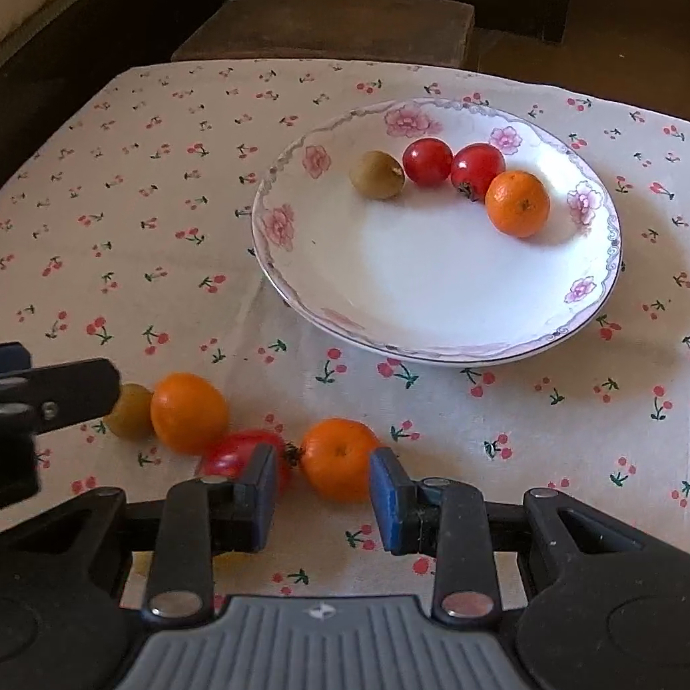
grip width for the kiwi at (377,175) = 28 mm
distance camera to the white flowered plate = 243 mm
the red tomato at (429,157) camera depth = 258 mm
